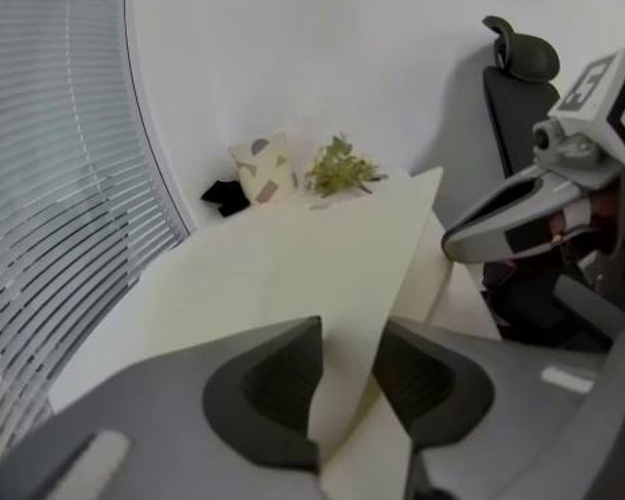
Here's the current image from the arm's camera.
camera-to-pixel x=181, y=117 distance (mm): 461
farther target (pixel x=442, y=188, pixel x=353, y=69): pixel x=442, y=188
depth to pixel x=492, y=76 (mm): 219
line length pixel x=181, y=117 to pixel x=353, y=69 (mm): 518
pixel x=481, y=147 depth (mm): 464
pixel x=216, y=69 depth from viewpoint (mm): 504
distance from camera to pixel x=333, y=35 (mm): 385
